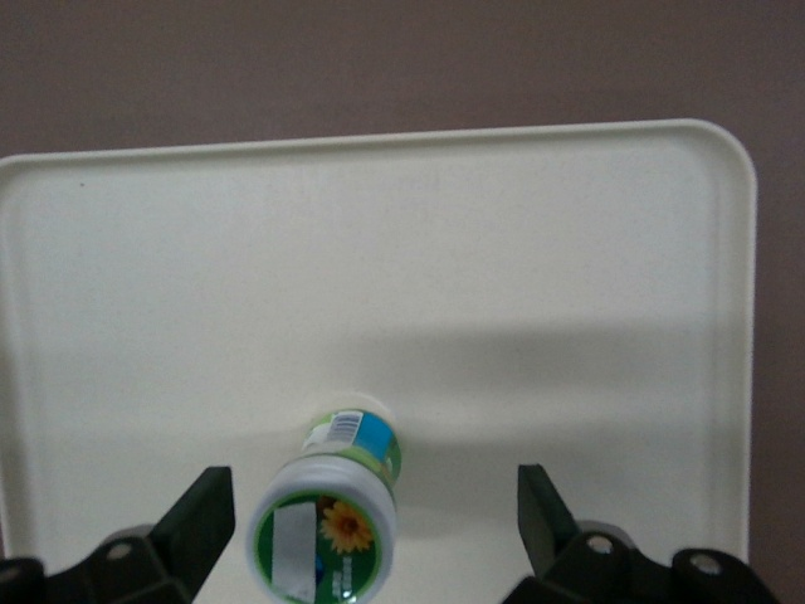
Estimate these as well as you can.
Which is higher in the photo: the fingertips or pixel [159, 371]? Pixel [159, 371].
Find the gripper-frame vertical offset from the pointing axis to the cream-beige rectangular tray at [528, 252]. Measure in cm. Up: 6.7 centimetres.
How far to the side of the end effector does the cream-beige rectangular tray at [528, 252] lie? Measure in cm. Right: 7.0 centimetres.
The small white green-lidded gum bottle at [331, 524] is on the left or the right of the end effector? Left.
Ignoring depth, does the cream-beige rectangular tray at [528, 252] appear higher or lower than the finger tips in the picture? Higher.
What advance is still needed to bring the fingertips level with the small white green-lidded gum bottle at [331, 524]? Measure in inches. 0.6 inches.
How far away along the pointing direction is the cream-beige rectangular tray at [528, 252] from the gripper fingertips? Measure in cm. 9.9 centimetres.
